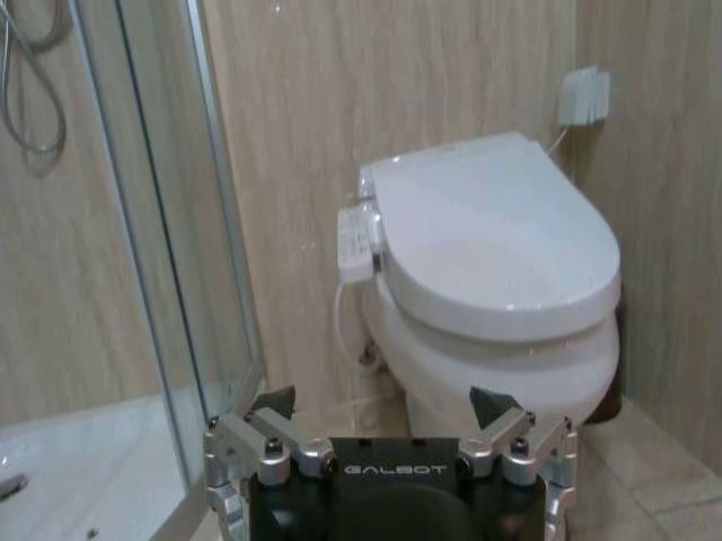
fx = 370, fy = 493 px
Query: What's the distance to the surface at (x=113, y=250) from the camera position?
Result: 111.9 centimetres
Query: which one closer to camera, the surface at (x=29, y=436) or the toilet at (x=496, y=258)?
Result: the toilet at (x=496, y=258)
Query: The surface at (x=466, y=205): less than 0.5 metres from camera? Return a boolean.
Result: false
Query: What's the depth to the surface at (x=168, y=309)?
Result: 75.9 centimetres
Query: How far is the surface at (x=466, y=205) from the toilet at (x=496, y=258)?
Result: 15.3 centimetres
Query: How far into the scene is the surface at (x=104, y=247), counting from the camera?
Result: 111.5 centimetres
